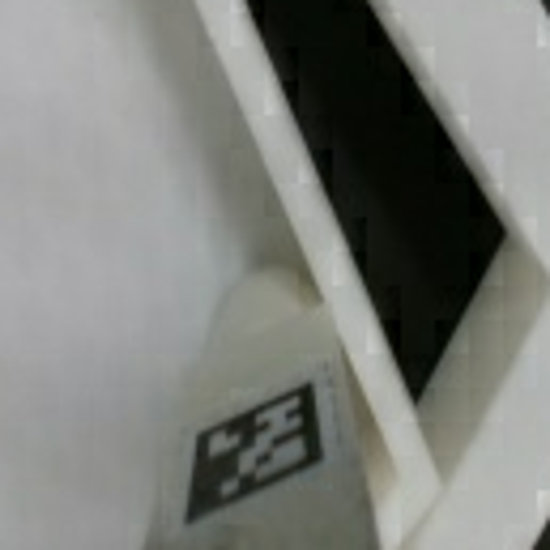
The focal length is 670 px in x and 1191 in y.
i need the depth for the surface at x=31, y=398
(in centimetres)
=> approximately 16.3 cm
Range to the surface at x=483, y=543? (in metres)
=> approximately 0.139 m
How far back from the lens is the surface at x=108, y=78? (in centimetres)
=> approximately 15.3 cm
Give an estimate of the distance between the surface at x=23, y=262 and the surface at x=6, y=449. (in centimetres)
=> approximately 2.6 cm
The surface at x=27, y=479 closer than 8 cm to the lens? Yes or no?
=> no
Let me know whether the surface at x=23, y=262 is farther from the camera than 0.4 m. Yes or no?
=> no
